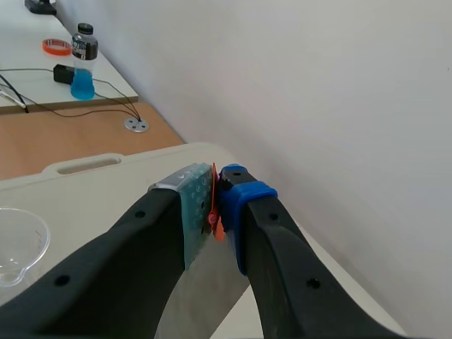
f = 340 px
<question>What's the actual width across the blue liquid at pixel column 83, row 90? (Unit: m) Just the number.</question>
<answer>0.061</answer>
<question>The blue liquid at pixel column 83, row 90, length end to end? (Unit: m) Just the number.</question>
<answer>0.089</answer>
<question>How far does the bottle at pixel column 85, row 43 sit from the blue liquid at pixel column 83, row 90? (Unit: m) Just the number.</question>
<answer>0.155</answer>
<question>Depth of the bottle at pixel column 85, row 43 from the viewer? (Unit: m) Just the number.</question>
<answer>0.914</answer>
